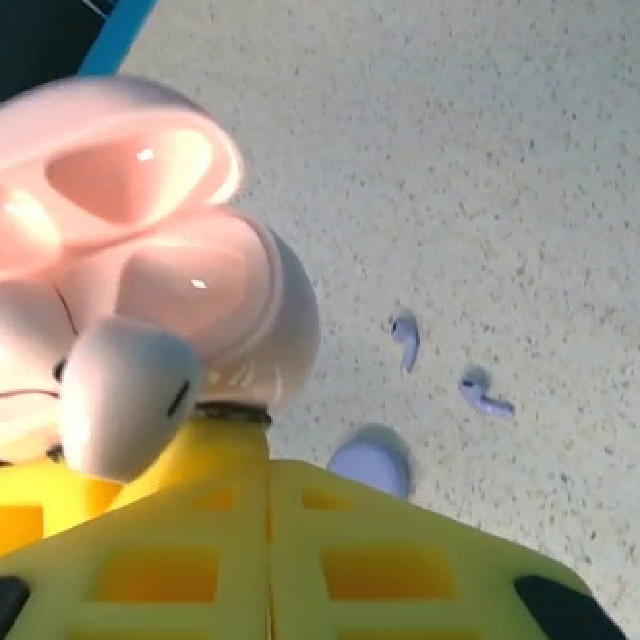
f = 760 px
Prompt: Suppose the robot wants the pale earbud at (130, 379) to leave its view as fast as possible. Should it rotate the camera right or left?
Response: right

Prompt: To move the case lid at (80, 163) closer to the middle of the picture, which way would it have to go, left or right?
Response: right

